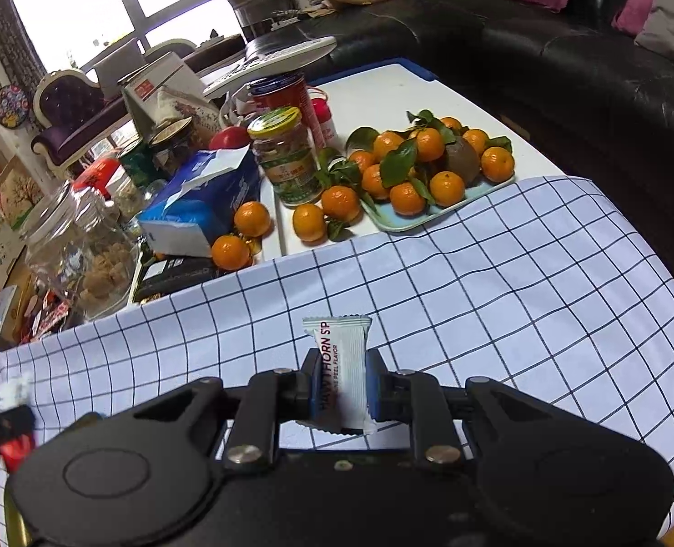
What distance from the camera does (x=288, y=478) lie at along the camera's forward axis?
5.0 cm

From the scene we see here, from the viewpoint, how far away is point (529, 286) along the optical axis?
0.899 ft

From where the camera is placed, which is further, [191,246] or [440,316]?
[191,246]

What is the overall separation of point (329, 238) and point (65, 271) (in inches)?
13.89

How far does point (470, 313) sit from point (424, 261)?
73 mm

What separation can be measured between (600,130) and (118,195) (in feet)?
3.086

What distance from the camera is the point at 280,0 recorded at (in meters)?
1.539

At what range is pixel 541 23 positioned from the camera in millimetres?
616

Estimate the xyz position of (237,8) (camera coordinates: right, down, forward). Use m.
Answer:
(-0.616, -1.606, 1.530)

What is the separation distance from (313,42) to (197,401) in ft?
1.371

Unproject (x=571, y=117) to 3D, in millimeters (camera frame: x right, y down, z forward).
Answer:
(528, -356, 573)

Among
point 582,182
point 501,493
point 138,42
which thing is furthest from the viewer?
point 138,42

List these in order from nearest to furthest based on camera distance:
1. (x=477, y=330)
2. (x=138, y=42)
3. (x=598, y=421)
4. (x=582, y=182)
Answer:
(x=598, y=421) < (x=477, y=330) < (x=582, y=182) < (x=138, y=42)

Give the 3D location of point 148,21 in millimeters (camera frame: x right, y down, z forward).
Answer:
(-1436, -1890, 1715)

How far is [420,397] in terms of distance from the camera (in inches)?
3.11

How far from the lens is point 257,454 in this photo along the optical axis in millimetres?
55

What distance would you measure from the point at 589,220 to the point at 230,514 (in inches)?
15.56

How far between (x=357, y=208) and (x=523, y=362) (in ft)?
0.772

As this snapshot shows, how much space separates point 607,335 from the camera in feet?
0.719

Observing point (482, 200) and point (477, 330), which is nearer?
point (477, 330)

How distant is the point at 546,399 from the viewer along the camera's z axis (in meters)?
0.209

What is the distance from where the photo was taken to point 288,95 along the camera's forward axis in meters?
0.385

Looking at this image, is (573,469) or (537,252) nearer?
(573,469)
